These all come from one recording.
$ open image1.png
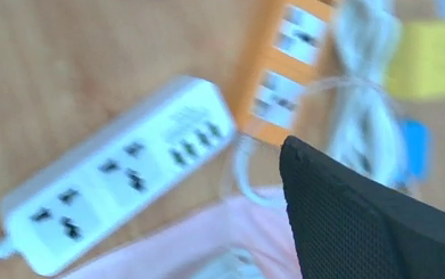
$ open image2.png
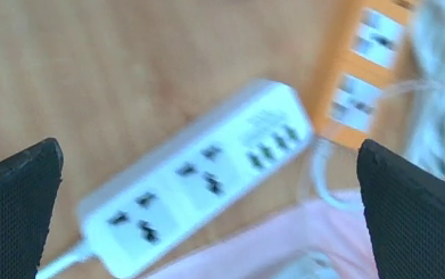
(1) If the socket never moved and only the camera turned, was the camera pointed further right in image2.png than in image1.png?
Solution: No.
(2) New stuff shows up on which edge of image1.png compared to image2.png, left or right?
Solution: Right.
